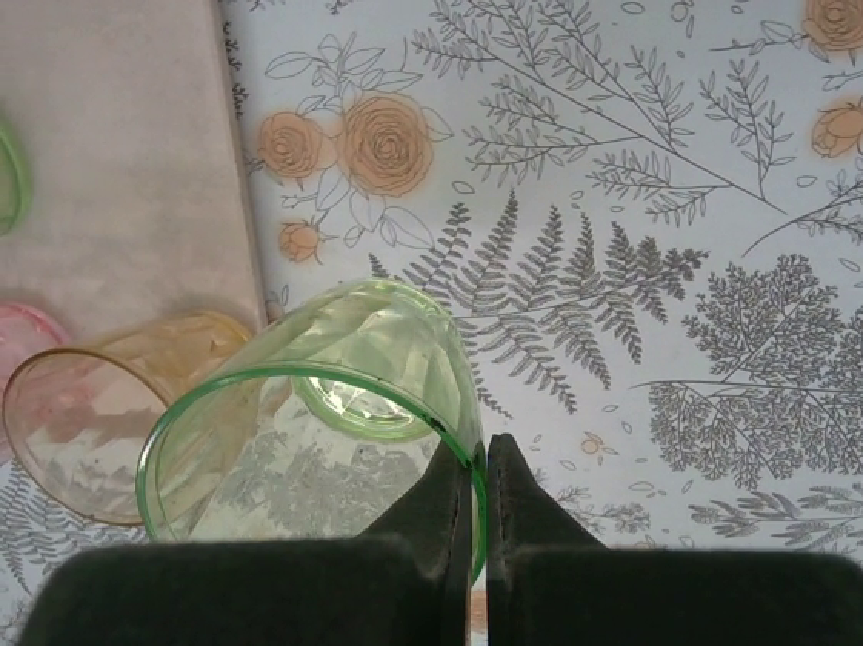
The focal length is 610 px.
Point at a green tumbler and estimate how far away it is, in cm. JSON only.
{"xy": [326, 416], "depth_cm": 17.8}
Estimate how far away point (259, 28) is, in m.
0.236
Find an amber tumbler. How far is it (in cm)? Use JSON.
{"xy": [83, 403], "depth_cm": 25.1}
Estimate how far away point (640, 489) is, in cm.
28.7
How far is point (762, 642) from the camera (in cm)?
3.2
